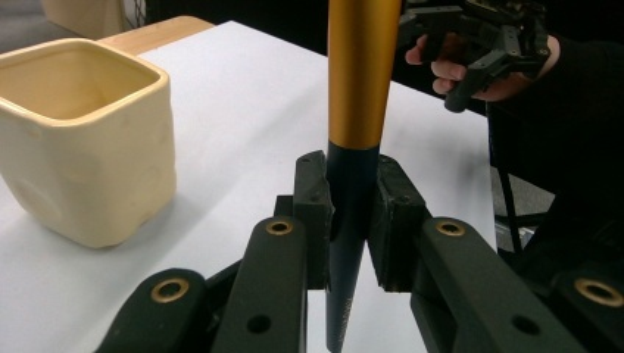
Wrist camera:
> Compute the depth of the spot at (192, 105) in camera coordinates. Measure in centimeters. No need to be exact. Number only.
38
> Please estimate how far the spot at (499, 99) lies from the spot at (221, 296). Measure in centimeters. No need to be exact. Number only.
37
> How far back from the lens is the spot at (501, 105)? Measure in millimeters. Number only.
358
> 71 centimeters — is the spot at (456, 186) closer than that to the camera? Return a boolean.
true
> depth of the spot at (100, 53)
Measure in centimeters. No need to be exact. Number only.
22
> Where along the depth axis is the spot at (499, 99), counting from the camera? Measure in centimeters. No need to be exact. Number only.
35
